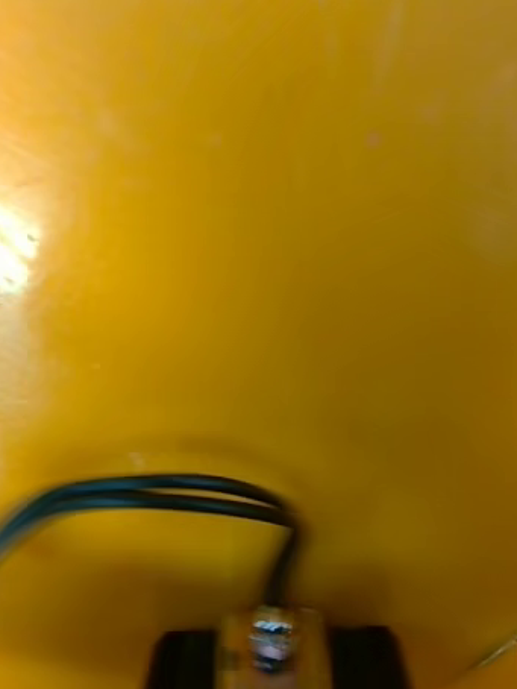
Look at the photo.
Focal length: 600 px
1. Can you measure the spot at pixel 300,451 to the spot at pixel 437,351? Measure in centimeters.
2.1 cm.
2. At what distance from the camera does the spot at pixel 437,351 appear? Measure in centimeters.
6.5 cm.
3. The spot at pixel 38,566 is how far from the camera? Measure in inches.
3.3 in.
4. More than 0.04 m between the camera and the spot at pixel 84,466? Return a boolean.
True
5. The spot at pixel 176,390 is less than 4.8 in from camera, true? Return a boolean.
True
